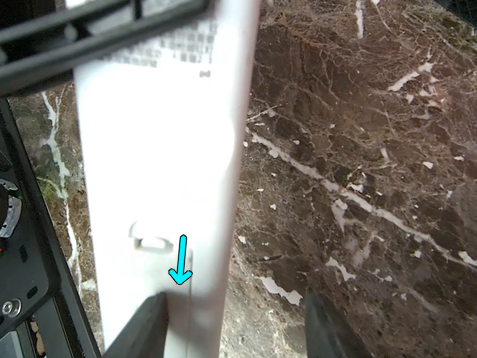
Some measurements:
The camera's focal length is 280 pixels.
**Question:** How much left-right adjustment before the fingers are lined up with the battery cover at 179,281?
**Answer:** 1.7 cm to the left

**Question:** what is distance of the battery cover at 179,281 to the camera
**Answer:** 9.3 cm

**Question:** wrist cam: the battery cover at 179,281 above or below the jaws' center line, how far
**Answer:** 0.9 cm up

